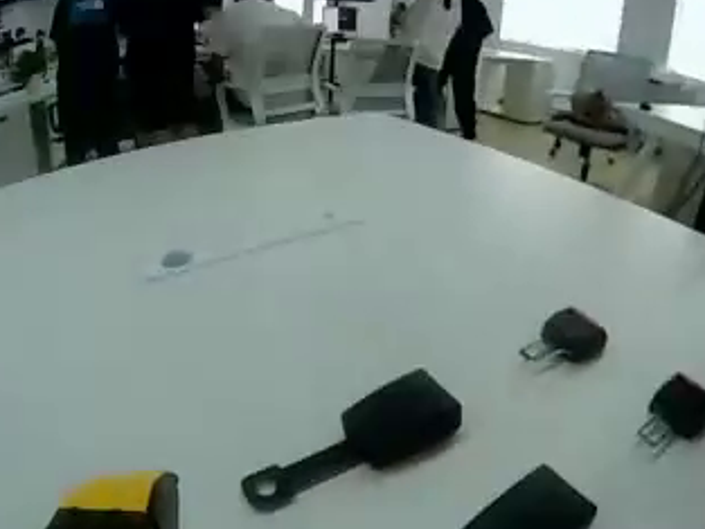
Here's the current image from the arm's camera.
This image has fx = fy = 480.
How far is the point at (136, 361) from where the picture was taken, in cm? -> 40.5 cm.
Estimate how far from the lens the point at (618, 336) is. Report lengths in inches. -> 16.5 in.
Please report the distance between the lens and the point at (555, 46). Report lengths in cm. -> 415.6 cm.
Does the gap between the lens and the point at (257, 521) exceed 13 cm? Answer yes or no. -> Yes.
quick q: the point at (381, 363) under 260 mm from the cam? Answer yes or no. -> No.
